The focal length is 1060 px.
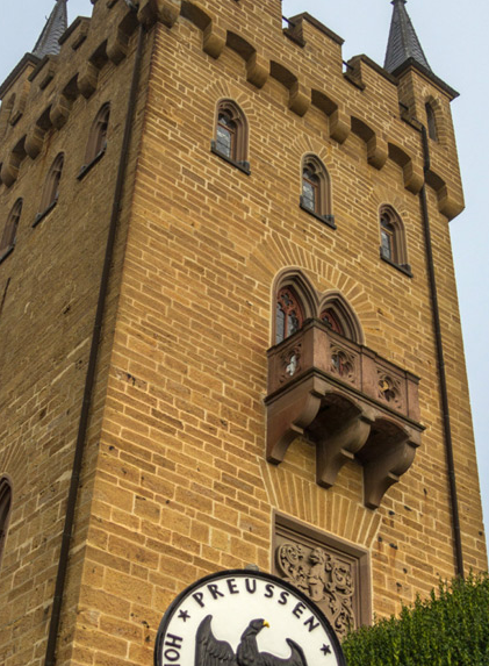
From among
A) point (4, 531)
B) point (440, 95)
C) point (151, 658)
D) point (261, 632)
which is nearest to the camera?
point (261, 632)

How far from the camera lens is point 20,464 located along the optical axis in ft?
41.4

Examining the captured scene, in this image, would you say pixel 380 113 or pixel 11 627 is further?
pixel 380 113

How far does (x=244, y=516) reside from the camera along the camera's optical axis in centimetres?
1192

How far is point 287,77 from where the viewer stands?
57.3ft

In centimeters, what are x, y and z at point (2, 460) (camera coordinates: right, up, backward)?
(-304, -160, -1320)

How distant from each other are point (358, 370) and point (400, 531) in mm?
2207

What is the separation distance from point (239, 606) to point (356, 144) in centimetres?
1420

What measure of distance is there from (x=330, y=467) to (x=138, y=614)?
12.0 feet

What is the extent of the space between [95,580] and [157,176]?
5.97 metres

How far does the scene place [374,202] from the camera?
703 inches

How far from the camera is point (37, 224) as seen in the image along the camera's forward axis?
1656 cm

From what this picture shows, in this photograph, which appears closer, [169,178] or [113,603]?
[113,603]

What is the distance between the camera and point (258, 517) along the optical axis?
12.0m

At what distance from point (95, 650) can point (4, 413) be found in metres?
4.94

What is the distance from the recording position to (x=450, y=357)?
1701 centimetres

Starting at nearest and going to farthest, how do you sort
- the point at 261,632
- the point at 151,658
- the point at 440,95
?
the point at 261,632, the point at 151,658, the point at 440,95

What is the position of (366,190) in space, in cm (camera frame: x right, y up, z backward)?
(202, 237, -1791)

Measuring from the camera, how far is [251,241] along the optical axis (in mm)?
14768

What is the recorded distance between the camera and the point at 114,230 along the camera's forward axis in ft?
44.1

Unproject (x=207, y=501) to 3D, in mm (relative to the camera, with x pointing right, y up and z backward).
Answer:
(-408, -1849, -11605)

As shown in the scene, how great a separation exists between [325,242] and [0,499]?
6.27 meters

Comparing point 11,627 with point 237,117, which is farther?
point 237,117
